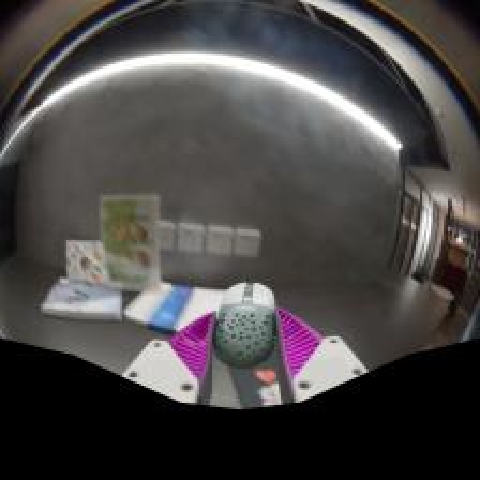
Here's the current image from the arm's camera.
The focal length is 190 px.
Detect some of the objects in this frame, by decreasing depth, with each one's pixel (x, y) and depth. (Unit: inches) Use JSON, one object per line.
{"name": "white wall socket", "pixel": [247, 241], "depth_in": 26.7}
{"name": "white wall socket", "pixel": [219, 241], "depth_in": 25.9}
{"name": "white wall socket", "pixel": [189, 236], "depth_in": 24.8}
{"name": "white wall socket", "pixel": [166, 230], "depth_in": 23.9}
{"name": "blue and white package", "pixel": [168, 307], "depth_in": 19.1}

